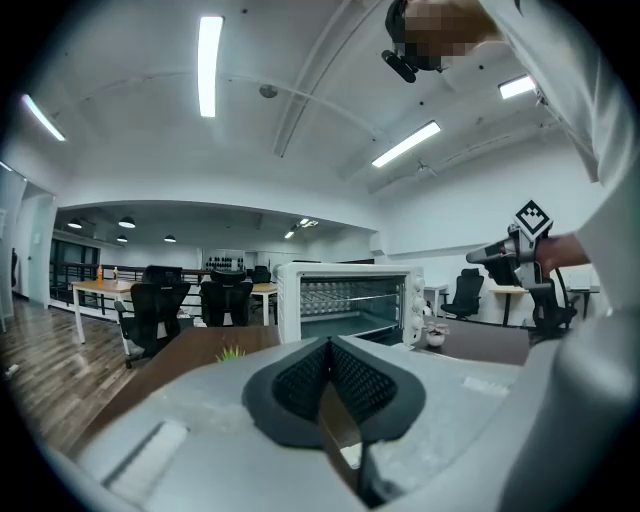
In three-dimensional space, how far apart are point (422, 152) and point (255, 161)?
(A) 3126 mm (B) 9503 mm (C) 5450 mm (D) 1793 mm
(A) 3126 mm
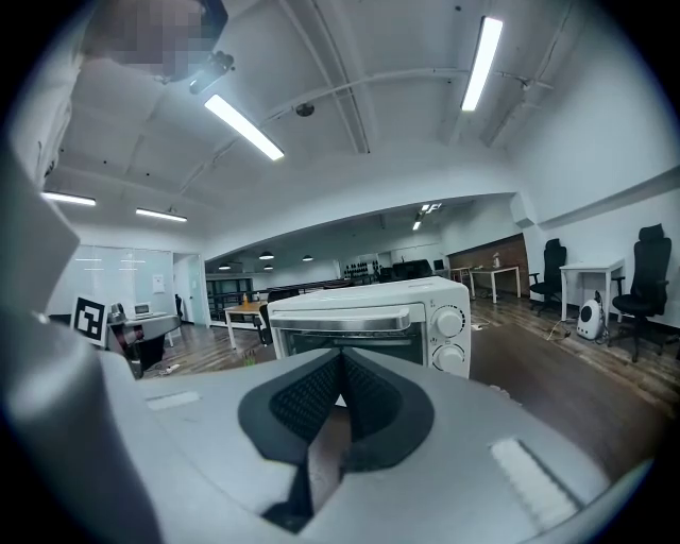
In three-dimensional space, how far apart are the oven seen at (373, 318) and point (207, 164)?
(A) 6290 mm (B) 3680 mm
(B) 3680 mm
